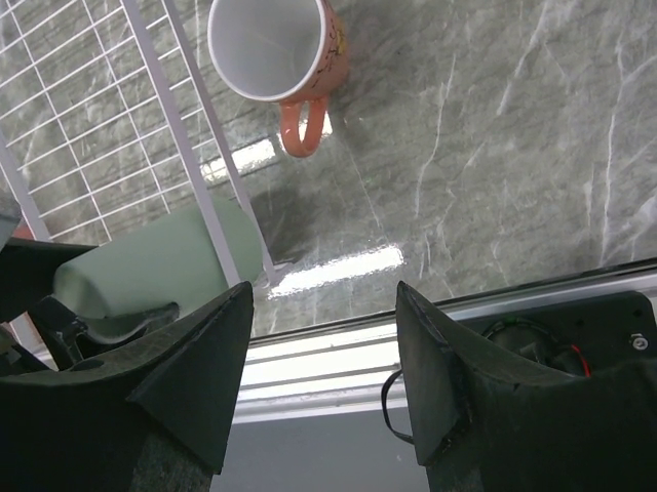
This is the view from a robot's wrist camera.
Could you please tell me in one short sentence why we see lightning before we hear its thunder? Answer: Light travels through air much faster than sound does.
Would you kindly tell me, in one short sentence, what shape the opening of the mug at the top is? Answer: The mug's opening is round.
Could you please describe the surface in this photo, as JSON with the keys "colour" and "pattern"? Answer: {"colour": "grey", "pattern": "marble-like with pale veins"}
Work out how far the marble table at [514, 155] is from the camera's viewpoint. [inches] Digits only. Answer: 12.4
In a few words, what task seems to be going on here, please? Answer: Placing cups in a rack
